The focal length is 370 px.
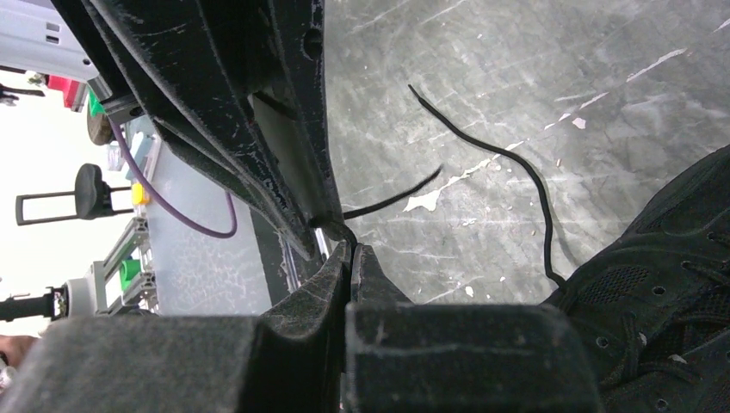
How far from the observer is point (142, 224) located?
0.772 m

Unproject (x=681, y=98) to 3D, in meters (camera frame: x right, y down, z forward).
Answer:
(0.174, -0.060, 0.207)

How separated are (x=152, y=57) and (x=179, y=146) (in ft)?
0.227

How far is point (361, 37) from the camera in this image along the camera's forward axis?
0.376 metres

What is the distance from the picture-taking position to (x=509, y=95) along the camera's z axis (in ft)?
0.897

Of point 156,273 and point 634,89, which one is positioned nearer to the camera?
point 634,89

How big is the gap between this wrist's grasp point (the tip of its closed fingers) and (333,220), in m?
0.016

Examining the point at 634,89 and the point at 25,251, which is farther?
the point at 25,251

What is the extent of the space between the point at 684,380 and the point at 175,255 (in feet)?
2.323

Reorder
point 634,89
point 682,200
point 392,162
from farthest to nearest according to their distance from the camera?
point 392,162 → point 634,89 → point 682,200

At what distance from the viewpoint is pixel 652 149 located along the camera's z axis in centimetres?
21.5

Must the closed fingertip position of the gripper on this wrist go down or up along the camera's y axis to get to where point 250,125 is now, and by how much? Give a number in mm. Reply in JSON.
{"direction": "up", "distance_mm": 44}

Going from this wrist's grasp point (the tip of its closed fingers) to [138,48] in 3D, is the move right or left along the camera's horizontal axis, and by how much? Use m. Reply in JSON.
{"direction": "left", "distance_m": 0.049}

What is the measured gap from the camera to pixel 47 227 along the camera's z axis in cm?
235.6

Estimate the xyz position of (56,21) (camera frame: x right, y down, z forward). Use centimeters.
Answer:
(-27.3, -15.9, 32.0)

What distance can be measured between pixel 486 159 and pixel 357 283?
21.2 cm

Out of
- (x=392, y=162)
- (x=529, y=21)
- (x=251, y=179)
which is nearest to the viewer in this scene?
(x=251, y=179)

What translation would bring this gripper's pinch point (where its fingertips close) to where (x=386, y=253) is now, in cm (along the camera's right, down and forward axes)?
(2.0, 2.6, 19.6)

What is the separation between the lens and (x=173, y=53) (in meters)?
0.092

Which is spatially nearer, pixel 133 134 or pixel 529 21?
pixel 529 21

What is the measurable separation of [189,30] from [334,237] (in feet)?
0.307

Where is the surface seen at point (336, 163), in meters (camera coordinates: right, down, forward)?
(-0.038, -0.043, 0.395)

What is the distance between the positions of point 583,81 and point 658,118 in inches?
1.95

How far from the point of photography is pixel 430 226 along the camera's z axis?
314 mm

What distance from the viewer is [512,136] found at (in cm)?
27.1

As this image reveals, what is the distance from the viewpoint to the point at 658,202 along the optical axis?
7.19 inches

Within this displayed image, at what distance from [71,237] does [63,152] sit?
571 millimetres
